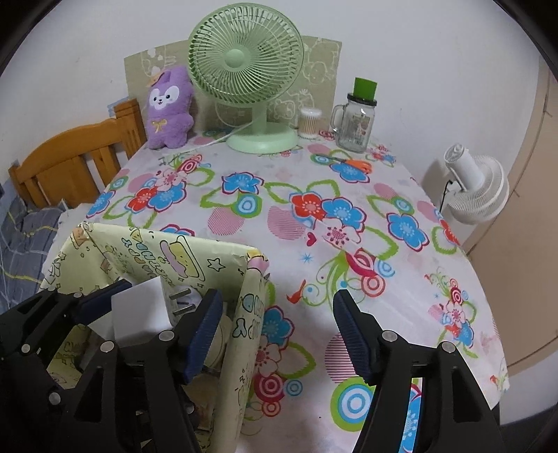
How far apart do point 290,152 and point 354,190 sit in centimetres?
17.2

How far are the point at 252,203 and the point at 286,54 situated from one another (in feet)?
0.855

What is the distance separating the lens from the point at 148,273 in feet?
0.579

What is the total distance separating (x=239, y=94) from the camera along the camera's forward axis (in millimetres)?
316

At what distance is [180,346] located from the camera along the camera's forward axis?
7.1 centimetres

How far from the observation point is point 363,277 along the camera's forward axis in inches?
9.49

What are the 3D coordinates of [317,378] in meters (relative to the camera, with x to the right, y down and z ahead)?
(0.038, 0.129, 0.166)

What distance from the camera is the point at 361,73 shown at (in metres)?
0.424

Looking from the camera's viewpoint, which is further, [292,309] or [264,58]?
[264,58]

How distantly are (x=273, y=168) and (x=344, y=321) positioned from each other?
1.136 ft

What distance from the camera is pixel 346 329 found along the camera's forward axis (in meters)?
0.095

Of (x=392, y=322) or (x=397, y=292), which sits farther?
(x=397, y=292)

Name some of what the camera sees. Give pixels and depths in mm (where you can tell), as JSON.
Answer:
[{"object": "purple plush toy", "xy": [169, 108], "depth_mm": 394}, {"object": "cotton swab jar", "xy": [308, 122], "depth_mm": 473}, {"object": "adapter", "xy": [139, 311], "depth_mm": 110}, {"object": "floral-covered table", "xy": [313, 209], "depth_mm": 318}, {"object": "white fan", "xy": [474, 188]}, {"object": "green desk fan", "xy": [251, 69], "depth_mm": 270}]

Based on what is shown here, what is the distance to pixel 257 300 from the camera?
127 millimetres

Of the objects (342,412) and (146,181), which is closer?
(342,412)

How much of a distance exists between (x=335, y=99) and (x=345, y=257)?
0.478 meters

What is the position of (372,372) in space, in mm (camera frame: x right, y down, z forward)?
(34, 48, 61)

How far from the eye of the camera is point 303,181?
0.368m
